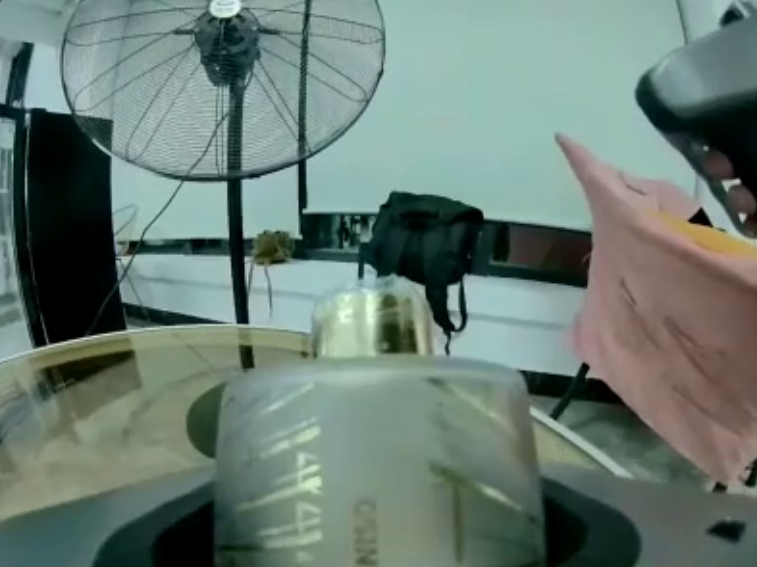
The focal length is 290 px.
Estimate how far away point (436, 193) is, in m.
1.15
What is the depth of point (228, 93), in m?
0.55
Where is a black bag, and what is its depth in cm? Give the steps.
Pixel: (424, 238)
Opposite edges: (370, 262), (463, 277)
Apparent size = sqrt((463 - 370)^2 + (277 - 262)^2) = 94 px
Actual size ≈ 34.4 cm
Depth = focal length * actual size / apparent size = 290 * 34.4 / 94 = 106.1 cm
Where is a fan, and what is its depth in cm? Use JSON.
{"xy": [218, 87], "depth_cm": 53.1}
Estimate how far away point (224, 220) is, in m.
1.49
